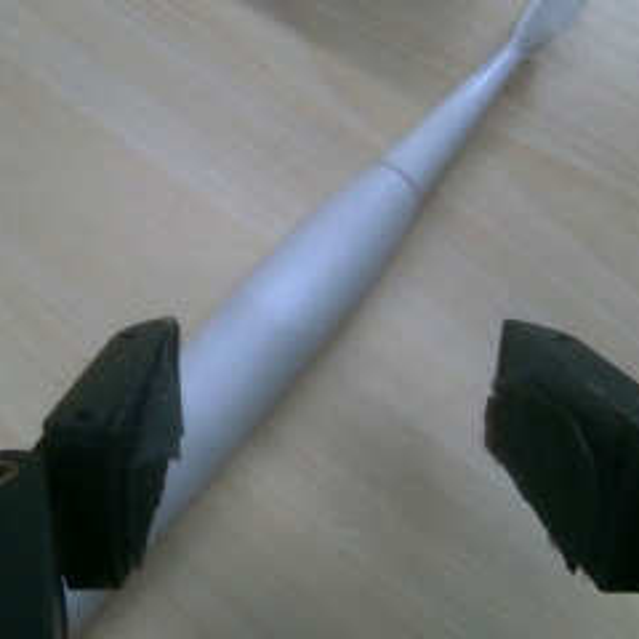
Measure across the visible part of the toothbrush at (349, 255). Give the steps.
Actual size ≈ 2.4 cm
Edges: (307, 220), (376, 278)
Size in pixels = √((376 − 307)² + (278 − 220)²) = 90 px
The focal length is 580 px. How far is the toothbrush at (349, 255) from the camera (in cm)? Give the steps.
Depth = focal length × actual size ÷ size in pixels = 580 × 2.4 ÷ 90 = 15.5 cm
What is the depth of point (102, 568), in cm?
6.8
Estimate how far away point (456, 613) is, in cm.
13.3
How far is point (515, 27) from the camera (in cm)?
17.9
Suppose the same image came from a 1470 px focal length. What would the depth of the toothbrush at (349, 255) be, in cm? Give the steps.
Depth = focal length × actual size ÷ size in pixels = 1470 × 2.4 ÷ 90 = 39.2 cm
